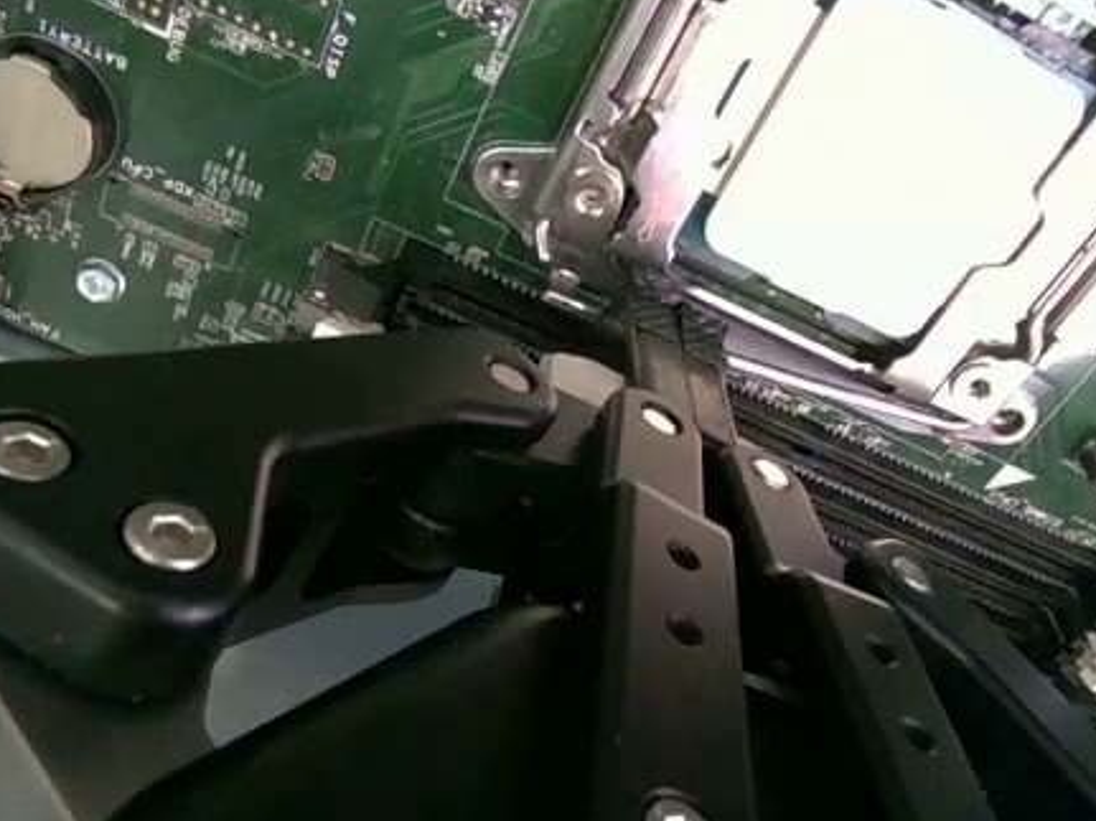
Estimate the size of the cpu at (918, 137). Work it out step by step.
True size ≈ 4.4 cm
Endpoints: (816, 303), (987, 27)
Apparent size = √((987 - 816)² + (303 - 27)²) = 325 px
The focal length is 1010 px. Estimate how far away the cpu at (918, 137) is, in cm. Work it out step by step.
Distance from the camera = focal length · true size / apparent size = 1010 · 4.4 / 325 = 13.7 cm
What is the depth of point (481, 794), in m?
0.069
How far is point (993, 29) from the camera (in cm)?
13.0
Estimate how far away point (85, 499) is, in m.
0.070
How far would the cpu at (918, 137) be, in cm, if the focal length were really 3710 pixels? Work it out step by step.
Distance from the camera = focal length · true size / apparent size = 3710 · 4.4 / 325 = 50.2 cm
